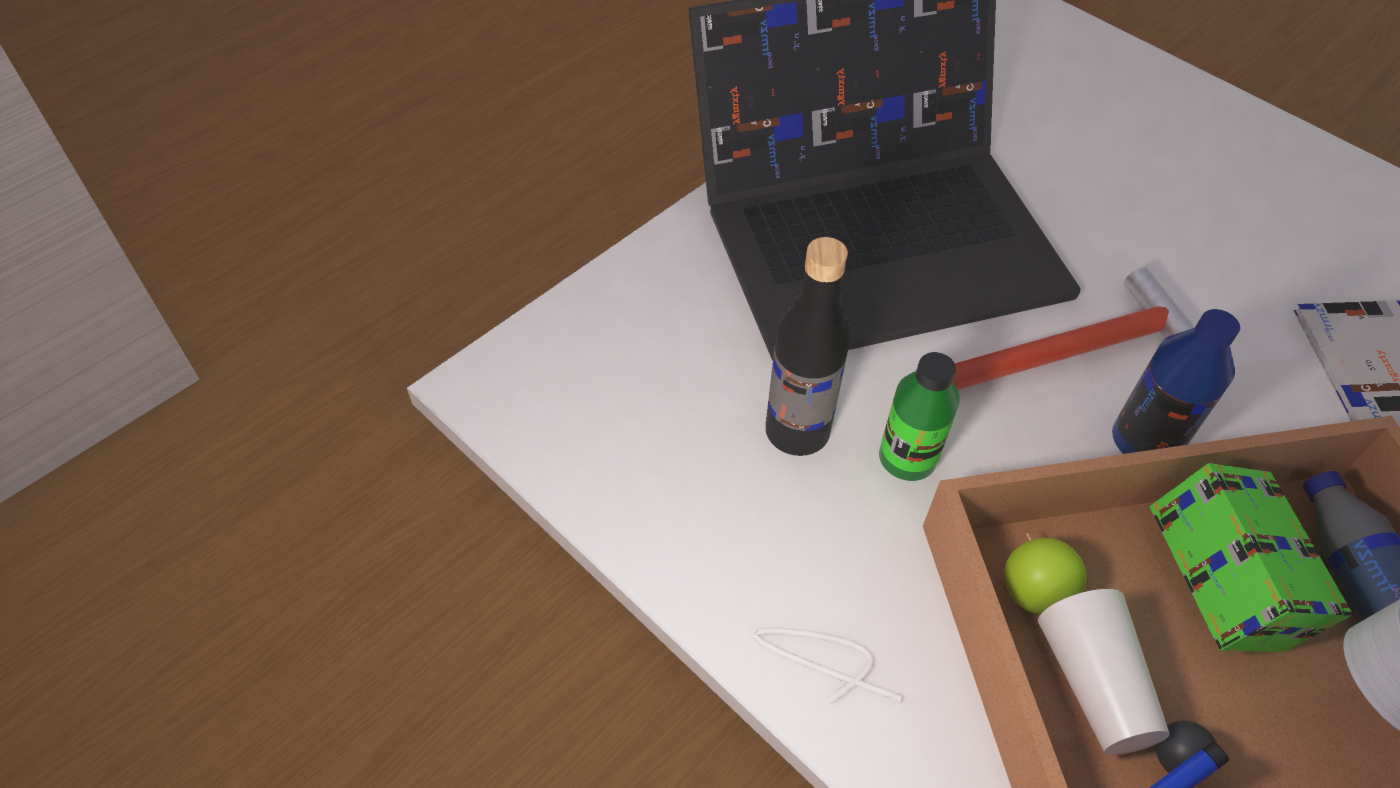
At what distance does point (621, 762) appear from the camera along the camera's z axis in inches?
59.30

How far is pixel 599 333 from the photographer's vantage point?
1.035 meters

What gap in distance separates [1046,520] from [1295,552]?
188 millimetres

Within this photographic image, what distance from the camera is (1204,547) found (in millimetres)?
840

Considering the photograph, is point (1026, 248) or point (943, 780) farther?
point (1026, 248)

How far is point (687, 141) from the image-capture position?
2.294 m

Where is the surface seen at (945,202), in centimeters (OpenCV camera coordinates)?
(26.2, -20.4, 113.5)

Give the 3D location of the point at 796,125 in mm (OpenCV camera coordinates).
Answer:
(101, -281, 1111)

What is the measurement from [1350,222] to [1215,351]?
1.452 ft

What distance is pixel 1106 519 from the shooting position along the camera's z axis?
3.017 ft

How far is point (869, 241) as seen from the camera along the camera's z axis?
1100 millimetres

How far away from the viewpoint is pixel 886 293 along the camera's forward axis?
3.470 ft

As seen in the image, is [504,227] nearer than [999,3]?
No

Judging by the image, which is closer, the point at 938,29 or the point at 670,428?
the point at 670,428

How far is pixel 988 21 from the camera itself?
1115mm

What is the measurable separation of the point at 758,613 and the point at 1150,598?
0.324 m

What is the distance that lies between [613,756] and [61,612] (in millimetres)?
878
